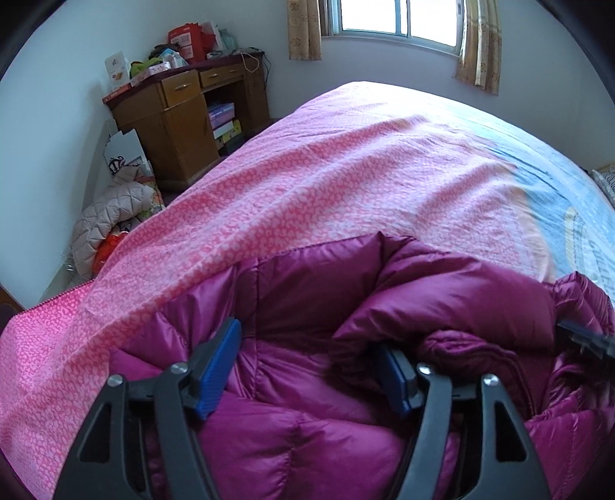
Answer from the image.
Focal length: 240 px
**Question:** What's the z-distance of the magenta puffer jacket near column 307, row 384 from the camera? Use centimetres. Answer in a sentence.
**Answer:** The camera sees the magenta puffer jacket near column 307, row 384 at a depth of 9.4 cm.

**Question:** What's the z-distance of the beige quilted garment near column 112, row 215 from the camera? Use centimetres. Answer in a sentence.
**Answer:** The camera sees the beige quilted garment near column 112, row 215 at a depth of 89.7 cm.

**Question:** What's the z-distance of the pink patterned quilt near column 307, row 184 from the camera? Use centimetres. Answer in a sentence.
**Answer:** The camera sees the pink patterned quilt near column 307, row 184 at a depth of 17.7 cm.

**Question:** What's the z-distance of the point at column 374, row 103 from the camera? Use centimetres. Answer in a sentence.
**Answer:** The camera sees the point at column 374, row 103 at a depth of 42.6 cm.

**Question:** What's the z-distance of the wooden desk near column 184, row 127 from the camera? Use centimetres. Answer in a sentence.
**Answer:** The camera sees the wooden desk near column 184, row 127 at a depth of 100.1 cm.

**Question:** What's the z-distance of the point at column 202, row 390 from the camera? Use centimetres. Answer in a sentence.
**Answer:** The camera sees the point at column 202, row 390 at a depth of 6.3 cm.

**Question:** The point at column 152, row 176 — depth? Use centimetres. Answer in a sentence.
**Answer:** In this image, the depth of the point at column 152, row 176 is roughly 113.5 cm.

